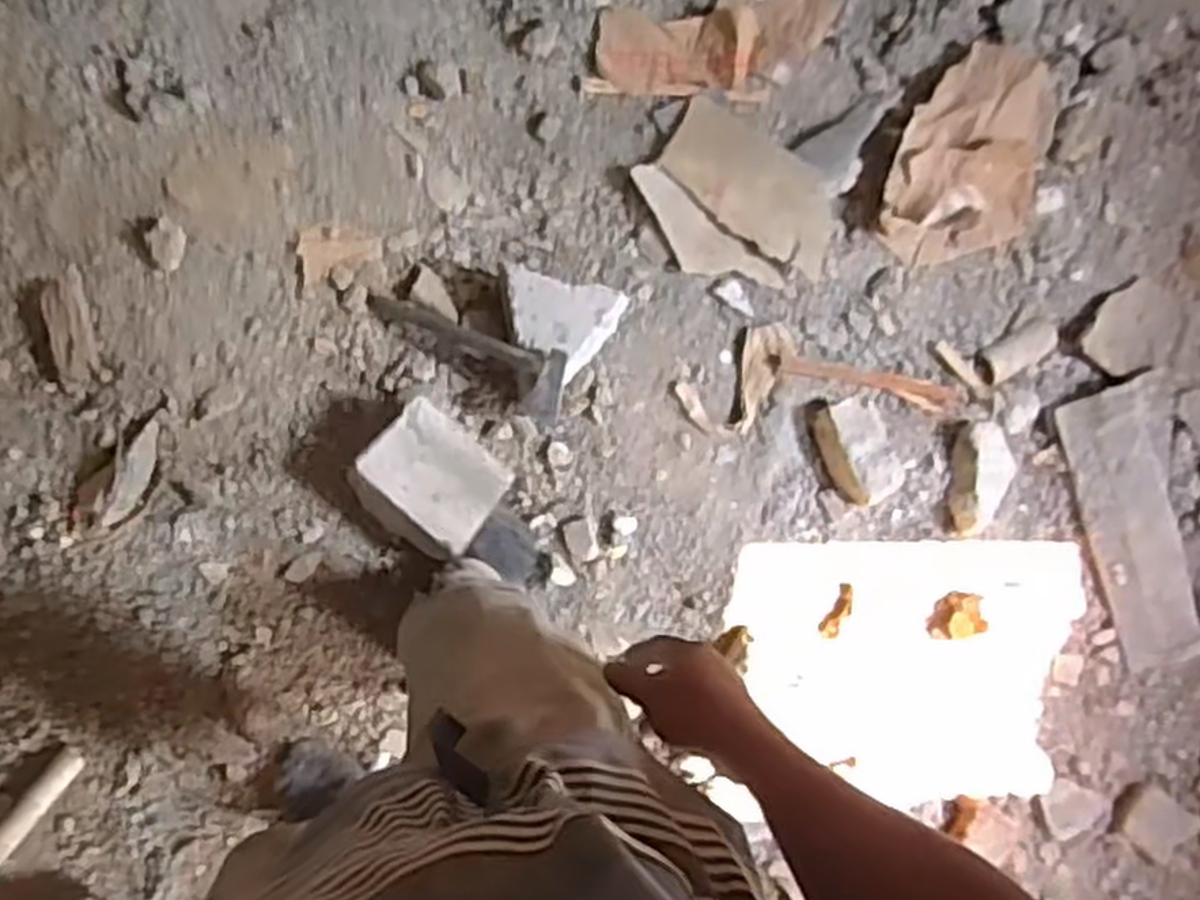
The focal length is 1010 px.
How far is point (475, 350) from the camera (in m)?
1.251
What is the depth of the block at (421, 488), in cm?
125.2
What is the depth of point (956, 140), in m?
1.384
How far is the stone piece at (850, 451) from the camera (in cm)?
133.8
